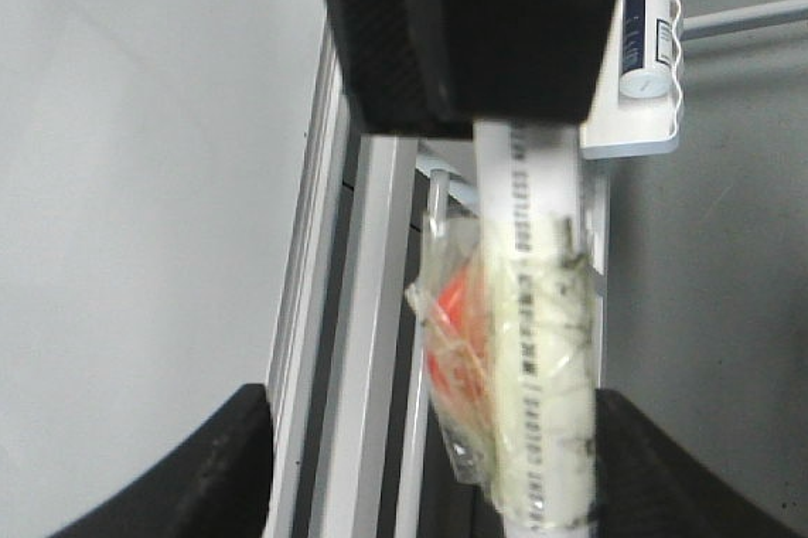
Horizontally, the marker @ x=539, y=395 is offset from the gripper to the right.
